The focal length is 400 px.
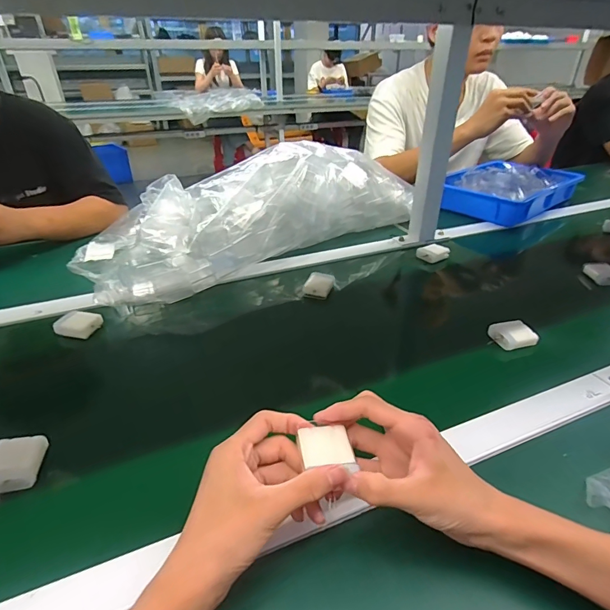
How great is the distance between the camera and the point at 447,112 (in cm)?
67.5

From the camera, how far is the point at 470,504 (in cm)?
27.7

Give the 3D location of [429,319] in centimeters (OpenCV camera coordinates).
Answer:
(41.4, 4.7, 131.0)

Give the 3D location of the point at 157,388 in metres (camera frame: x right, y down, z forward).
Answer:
(-0.423, 0.241, 1.139)

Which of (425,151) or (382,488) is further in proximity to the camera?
(425,151)

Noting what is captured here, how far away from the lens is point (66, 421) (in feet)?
3.423

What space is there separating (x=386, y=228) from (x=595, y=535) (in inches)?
26.37

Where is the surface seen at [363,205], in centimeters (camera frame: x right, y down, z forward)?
(11.7, -20.0, 79.7)

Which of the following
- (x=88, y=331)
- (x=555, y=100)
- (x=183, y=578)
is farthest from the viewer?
(x=555, y=100)

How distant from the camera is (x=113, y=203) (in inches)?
35.05

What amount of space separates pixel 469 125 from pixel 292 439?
899 millimetres

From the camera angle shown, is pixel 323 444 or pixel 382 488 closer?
pixel 382 488

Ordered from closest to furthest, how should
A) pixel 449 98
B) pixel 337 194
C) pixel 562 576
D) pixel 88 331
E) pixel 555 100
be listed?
pixel 562 576 → pixel 88 331 → pixel 449 98 → pixel 337 194 → pixel 555 100

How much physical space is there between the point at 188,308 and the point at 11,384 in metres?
0.616

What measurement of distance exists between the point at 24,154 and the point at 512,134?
1245 millimetres

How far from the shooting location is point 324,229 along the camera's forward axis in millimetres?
779

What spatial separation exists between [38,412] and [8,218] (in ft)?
1.770

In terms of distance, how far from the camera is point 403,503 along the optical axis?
0.272 meters

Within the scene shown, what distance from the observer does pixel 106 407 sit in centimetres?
109.8

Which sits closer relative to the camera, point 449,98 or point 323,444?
point 323,444

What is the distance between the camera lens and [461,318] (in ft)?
4.273

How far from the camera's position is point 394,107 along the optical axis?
106.8 cm

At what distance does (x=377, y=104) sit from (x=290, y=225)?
1.995ft
